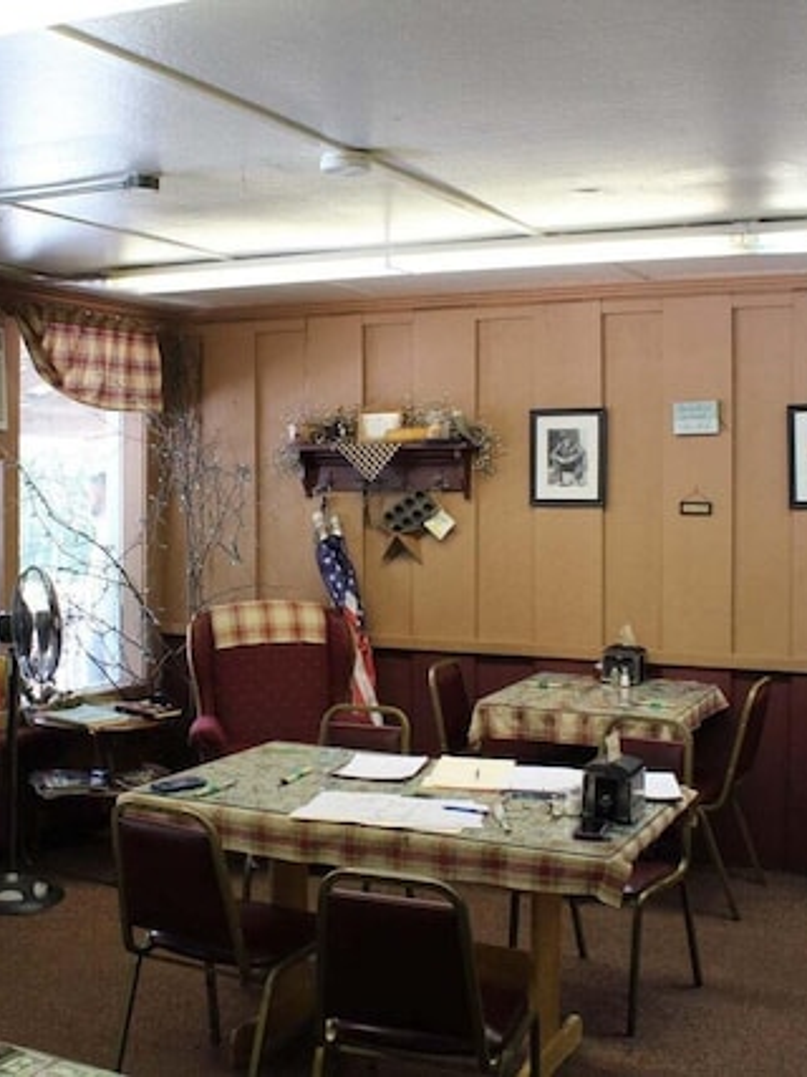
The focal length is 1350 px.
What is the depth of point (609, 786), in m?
3.545
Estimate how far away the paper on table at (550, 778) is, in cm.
400.0
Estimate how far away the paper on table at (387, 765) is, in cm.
421.5
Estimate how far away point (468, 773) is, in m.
4.068
